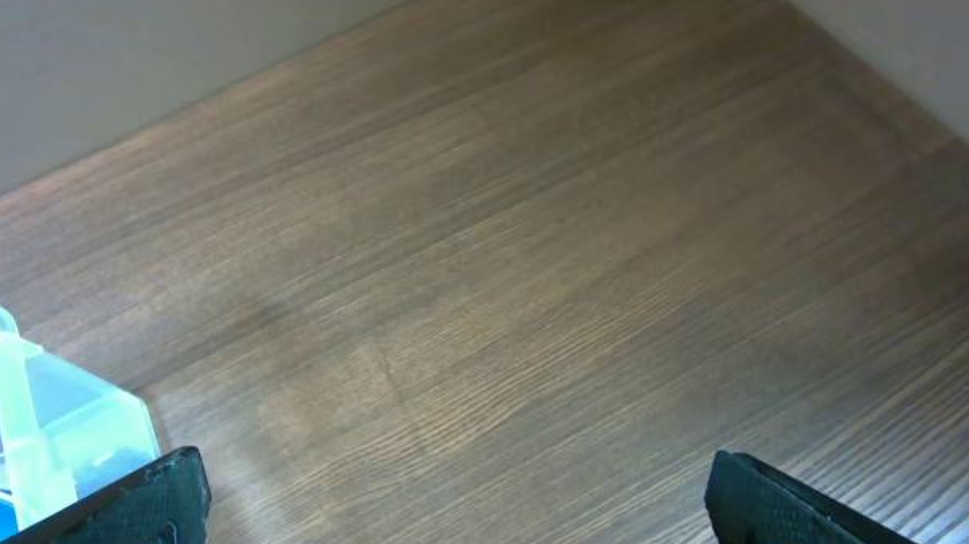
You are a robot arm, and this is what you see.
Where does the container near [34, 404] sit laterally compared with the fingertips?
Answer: left 20.2 centimetres
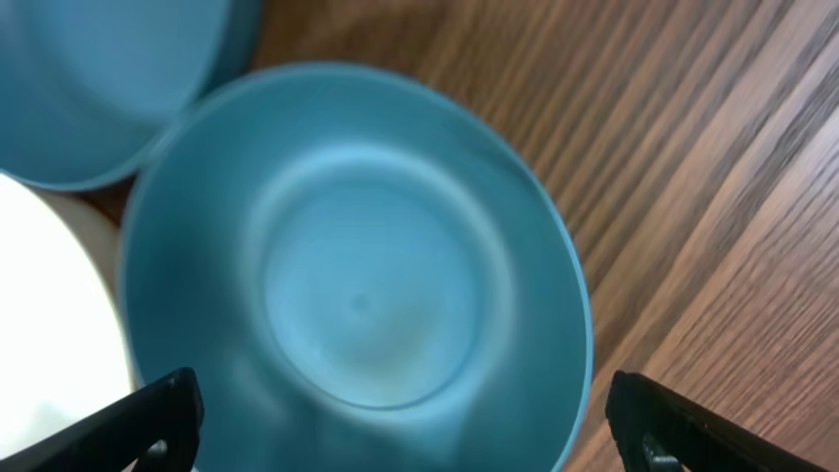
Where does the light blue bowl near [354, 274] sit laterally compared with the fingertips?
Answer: left 3.0 centimetres
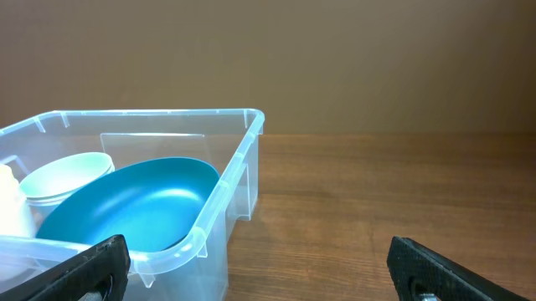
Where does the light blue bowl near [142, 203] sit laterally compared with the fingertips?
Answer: left 17.6 centimetres
